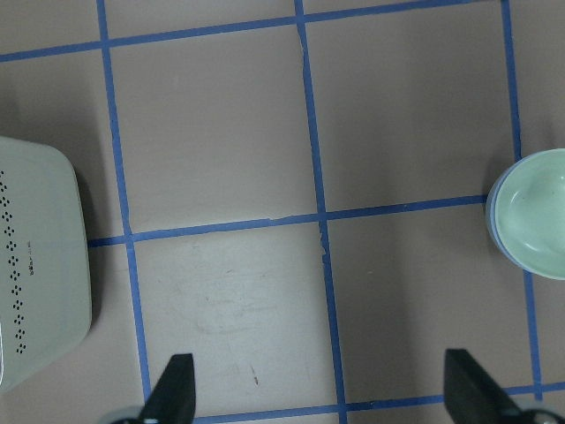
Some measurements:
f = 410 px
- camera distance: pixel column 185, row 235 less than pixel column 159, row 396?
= No
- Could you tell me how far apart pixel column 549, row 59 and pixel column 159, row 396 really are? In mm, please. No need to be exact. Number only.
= 555
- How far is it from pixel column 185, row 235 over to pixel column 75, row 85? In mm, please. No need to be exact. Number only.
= 227
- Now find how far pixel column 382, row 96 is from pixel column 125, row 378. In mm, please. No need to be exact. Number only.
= 469
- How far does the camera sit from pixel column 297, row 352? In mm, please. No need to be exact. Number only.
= 503
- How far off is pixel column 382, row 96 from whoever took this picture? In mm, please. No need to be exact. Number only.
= 487
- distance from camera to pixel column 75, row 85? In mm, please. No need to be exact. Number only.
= 497
